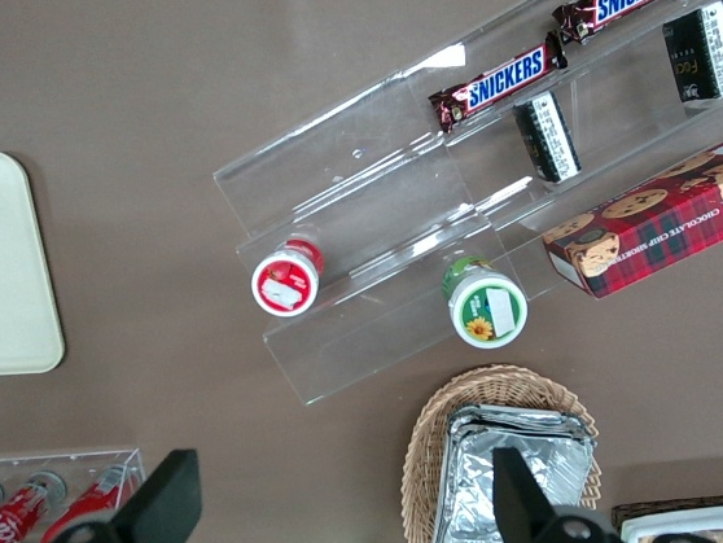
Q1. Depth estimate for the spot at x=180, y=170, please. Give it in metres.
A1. approx. 0.576 metres

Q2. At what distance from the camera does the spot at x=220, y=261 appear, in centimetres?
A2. approx. 59.7 centimetres

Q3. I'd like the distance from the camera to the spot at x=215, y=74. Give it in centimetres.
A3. approx. 55.2 centimetres

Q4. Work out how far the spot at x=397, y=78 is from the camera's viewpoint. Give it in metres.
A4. approx. 0.540 metres

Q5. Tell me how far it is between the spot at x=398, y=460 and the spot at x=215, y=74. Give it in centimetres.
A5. approx. 50.0 centimetres

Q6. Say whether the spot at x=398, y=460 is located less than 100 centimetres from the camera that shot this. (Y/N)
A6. Y

